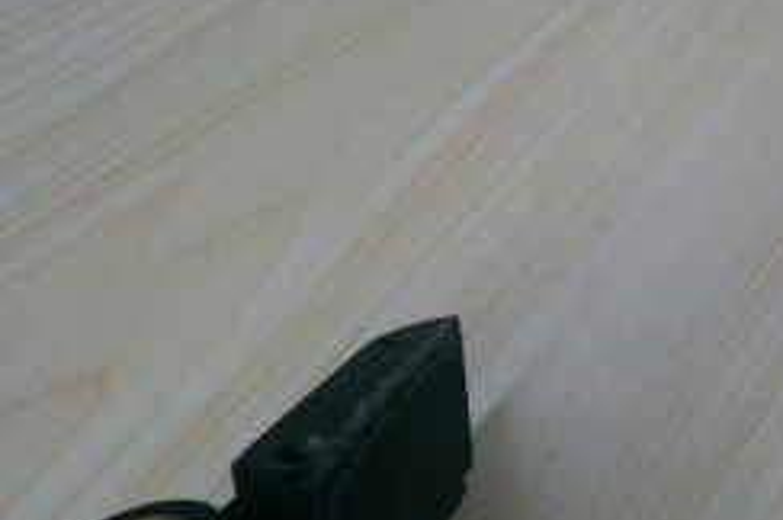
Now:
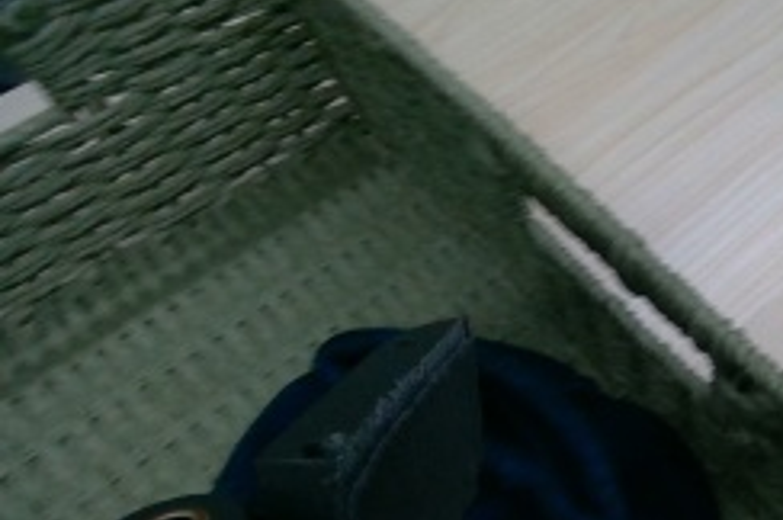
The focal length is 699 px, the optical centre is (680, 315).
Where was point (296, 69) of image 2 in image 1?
out of view
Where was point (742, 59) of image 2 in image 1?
out of view
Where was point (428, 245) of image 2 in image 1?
out of view
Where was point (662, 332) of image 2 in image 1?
out of view
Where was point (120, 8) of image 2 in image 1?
out of view
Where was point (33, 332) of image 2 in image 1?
out of view
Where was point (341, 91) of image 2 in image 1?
out of view
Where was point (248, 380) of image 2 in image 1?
out of view
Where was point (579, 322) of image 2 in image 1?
out of view
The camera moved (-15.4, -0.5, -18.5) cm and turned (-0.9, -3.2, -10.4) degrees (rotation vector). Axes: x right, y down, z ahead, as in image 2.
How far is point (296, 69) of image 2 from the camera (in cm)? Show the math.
In image 1: out of view, so can't triangulate
Depth by eye: about 28.9 cm
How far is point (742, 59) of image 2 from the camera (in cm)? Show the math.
In image 1: out of view, so can't triangulate
Depth by eye: about 36.3 cm
